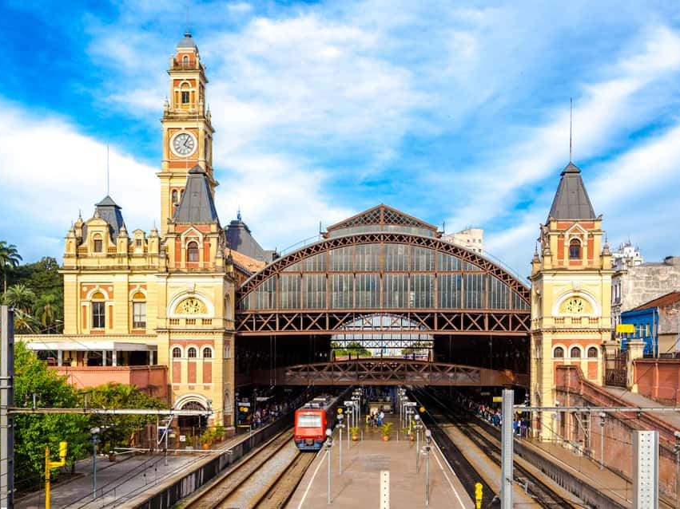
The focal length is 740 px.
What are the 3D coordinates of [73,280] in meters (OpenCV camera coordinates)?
(-23.04, 2.25, 64.38)

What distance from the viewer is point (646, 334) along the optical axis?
2928 inches

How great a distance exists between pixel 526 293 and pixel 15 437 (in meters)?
43.5

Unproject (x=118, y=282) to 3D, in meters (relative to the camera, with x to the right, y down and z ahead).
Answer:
(-19.11, 2.38, 64.16)

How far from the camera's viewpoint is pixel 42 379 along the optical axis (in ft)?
118

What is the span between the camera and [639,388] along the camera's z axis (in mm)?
52360

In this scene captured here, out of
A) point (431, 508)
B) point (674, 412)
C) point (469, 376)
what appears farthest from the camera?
point (469, 376)

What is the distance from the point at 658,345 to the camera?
229 ft

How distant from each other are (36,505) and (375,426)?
46345 millimetres

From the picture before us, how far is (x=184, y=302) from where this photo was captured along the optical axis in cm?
6161

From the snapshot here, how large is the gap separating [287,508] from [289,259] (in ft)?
103

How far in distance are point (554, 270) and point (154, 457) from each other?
33.3 meters

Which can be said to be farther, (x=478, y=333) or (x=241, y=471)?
(x=478, y=333)

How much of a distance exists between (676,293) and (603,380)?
24159mm

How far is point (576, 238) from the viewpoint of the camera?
196 feet

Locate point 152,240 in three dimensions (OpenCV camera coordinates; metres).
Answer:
(-16.32, -1.21, 64.57)

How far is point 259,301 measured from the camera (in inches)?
2603

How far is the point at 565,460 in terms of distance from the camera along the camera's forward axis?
47.8m

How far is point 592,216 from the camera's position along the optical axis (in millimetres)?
60117

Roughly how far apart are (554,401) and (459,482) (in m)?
17.6

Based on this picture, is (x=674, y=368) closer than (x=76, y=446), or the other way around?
(x=76, y=446)

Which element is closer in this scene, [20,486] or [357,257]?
[20,486]

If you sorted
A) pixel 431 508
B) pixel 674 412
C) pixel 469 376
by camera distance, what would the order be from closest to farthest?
pixel 431 508 → pixel 674 412 → pixel 469 376
